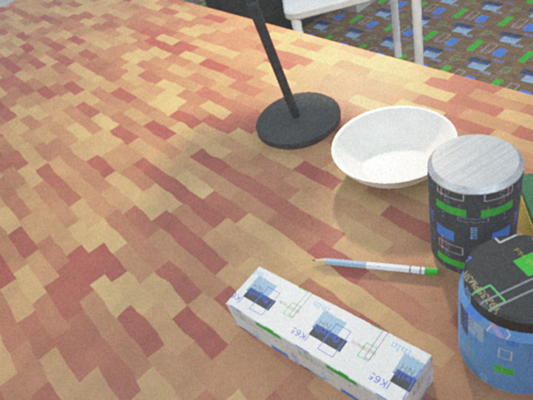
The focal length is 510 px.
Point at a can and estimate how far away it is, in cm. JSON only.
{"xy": [472, 195], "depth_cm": 39.8}
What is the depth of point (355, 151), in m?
0.62
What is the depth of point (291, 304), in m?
0.45
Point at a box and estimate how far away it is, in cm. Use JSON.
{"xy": [331, 341], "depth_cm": 41.2}
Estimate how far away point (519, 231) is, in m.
0.49
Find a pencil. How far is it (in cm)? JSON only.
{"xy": [380, 266], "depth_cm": 49.3}
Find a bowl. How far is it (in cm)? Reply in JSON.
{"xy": [391, 145], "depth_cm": 62.2}
